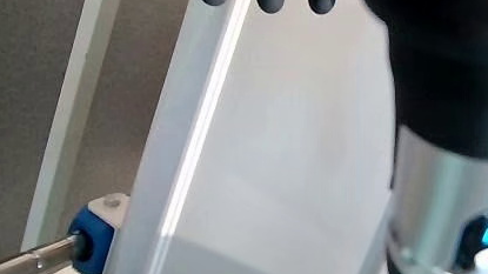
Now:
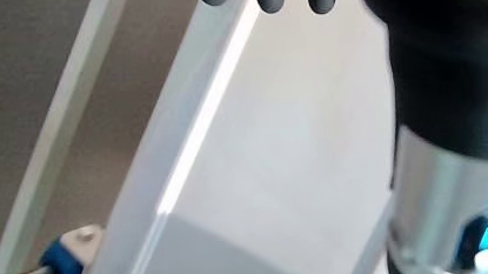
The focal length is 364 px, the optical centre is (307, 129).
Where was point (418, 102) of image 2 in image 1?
on the gripper
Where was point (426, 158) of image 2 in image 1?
on the gripper
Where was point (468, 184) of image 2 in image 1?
on the gripper
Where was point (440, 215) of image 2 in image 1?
on the gripper
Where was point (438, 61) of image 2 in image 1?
on the gripper
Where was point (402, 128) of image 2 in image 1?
on the gripper
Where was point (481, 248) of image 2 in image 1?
on the gripper
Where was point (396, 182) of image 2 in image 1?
on the gripper
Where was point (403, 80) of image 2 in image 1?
on the gripper
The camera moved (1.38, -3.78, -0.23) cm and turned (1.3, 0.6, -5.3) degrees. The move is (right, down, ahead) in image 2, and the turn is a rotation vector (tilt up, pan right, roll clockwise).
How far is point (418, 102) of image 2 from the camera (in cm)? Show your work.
In image 1: it moves with the camera, so can't triangulate
Depth by eye: about 6.4 cm
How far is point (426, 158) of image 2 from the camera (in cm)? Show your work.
In image 1: it moves with the camera, so can't triangulate
Depth by eye: about 6.8 cm
